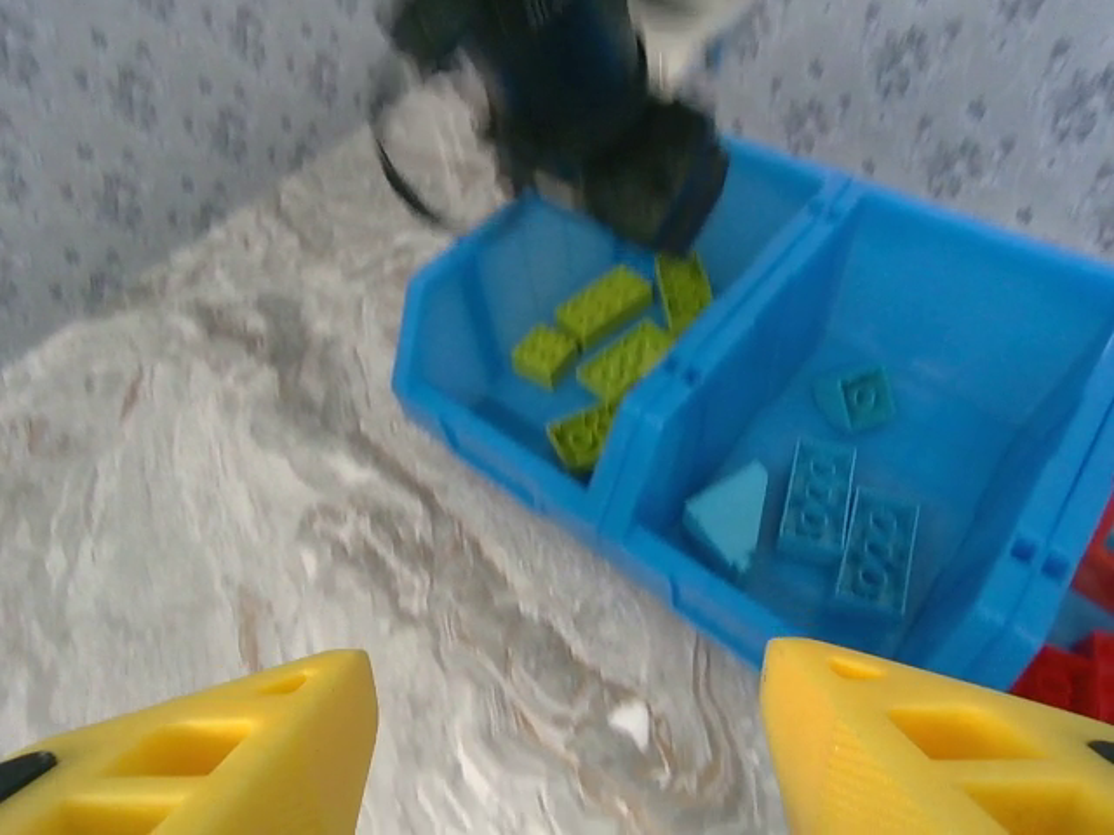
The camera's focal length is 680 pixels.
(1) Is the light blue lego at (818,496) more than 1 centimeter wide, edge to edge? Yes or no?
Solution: yes
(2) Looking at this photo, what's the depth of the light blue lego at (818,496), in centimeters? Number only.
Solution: 36.2
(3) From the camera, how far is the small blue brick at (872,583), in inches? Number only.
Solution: 13.0
